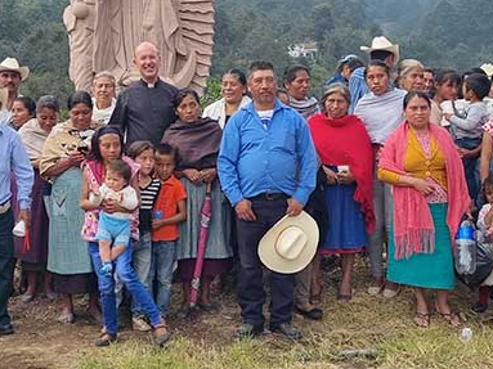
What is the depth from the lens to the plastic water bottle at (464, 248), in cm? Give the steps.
Edges: (465, 220), (465, 275)
Physical size across the view ≈ 34.8 cm
Size in pixels = 275 − 220 = 55 px
Focal length ≈ 800 px
Depth = focal length × physical size ÷ size in pixels = 800 × 34.8 ÷ 55 = 506.2 cm
